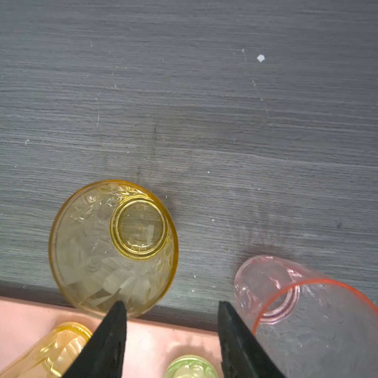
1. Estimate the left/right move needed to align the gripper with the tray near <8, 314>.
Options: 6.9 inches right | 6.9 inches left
6.9 inches left
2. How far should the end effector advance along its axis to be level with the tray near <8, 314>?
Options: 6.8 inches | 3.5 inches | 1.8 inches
3.5 inches
